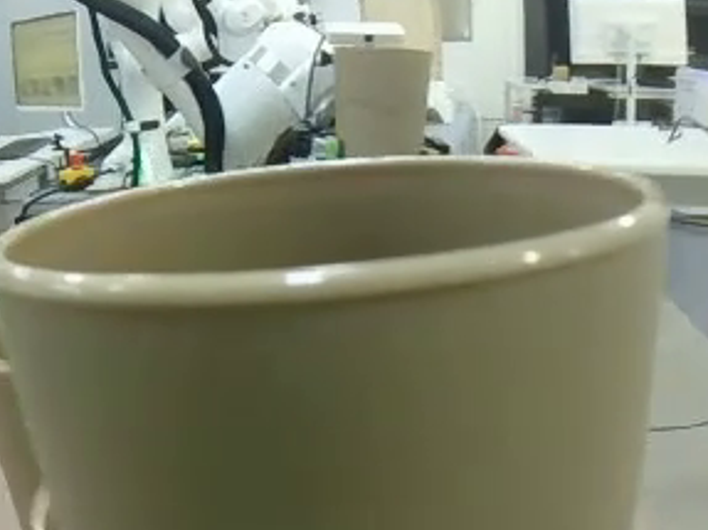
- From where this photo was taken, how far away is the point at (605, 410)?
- Estimated at 7.3 centimeters.
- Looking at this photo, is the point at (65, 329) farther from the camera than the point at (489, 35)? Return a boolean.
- False
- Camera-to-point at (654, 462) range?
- The camera is 228.1 centimeters from the point at (654, 462).
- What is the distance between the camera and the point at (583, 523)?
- It's 7.5 centimeters away.
